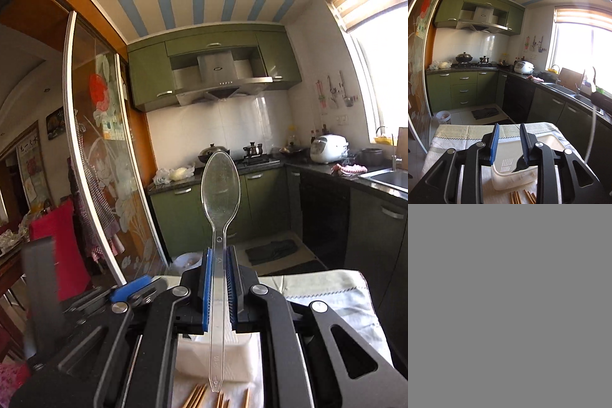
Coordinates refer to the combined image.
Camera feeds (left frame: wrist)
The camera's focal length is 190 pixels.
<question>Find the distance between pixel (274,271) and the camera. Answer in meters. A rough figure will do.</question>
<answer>The z-distance from the camera to pixel (274,271) is 1.43 meters.</answer>
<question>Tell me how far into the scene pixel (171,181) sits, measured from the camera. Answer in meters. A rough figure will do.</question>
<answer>Seen from the camera, pixel (171,181) lies at a depth of 1.87 meters.</answer>
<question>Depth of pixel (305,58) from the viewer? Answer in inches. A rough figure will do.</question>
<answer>The distance from the camera to pixel (305,58) is 54 inches.</answer>
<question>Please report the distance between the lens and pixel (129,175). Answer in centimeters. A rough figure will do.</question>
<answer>The depth of pixel (129,175) is 142 centimeters.</answer>
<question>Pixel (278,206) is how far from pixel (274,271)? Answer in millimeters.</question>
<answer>Between pixel (274,271) and pixel (278,206), the distance is 633 millimeters.</answer>
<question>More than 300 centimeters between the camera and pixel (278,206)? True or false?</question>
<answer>false</answer>
